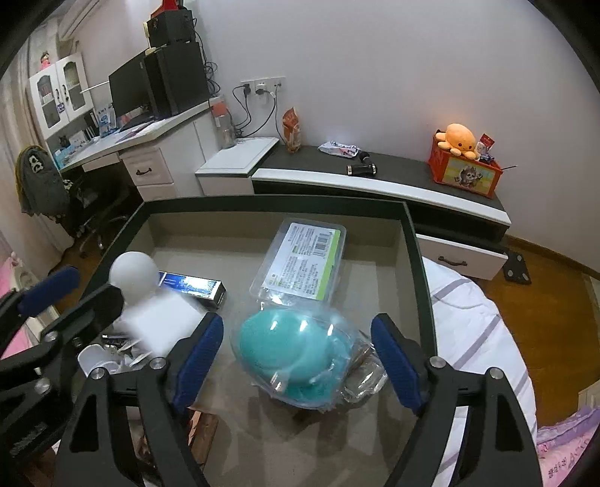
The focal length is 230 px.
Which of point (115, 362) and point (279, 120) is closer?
point (115, 362)

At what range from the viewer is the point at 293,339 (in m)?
0.103

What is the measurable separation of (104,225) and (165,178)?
45.15 inches

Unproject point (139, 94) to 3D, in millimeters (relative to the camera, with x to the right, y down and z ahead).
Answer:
(-940, -973, 885)

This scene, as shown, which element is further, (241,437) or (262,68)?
(262,68)

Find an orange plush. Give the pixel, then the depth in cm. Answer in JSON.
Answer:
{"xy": [459, 139], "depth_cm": 67.2}

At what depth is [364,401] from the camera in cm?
13.3

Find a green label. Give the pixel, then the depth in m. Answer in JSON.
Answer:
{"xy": [303, 262], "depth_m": 0.176}

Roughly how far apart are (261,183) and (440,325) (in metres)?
0.920

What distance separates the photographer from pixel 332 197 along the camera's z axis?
194 millimetres

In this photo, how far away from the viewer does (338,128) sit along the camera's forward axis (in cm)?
101.5

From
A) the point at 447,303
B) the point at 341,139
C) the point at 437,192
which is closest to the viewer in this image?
the point at 447,303

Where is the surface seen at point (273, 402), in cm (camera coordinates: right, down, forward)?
(-1.5, 10.2, 13.8)

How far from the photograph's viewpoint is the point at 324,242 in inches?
7.40

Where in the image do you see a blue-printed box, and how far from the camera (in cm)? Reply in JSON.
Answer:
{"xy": [191, 286], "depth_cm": 18.8}

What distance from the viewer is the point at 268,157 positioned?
3.461ft

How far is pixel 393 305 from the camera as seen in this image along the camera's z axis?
0.178 meters

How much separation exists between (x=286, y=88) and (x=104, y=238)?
5.741 feet

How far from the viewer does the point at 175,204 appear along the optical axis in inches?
8.78

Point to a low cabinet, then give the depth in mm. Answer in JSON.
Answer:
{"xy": [377, 179], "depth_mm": 863}

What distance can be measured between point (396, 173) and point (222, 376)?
100.1 cm
